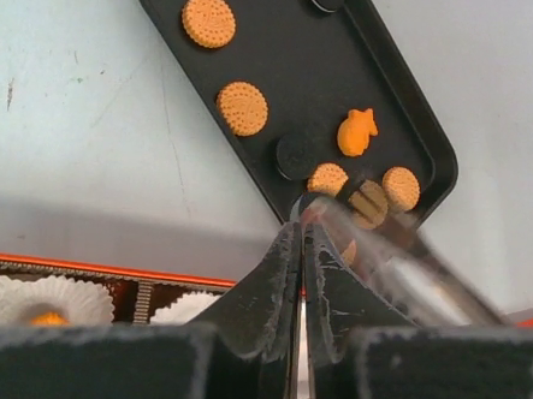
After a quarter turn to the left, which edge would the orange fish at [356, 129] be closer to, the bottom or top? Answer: Top
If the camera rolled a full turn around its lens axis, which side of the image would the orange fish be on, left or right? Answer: Right
